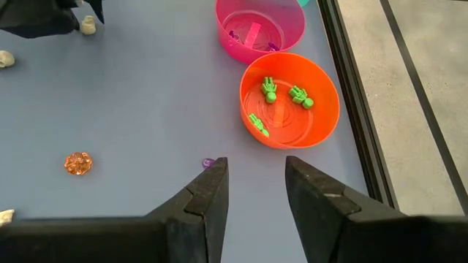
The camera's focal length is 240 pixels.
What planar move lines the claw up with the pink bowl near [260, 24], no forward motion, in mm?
30 mm to the right, 79 mm up
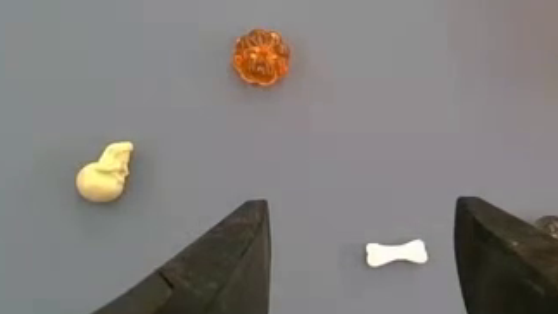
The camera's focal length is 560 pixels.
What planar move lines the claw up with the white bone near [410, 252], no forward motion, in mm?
30 mm to the right, 67 mm down
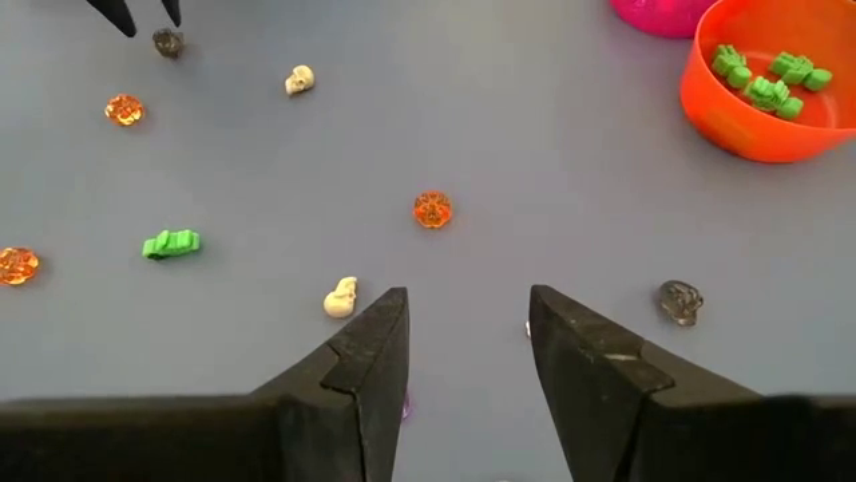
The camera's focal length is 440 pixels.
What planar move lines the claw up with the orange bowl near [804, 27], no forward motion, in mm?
240 mm to the right, 86 mm up
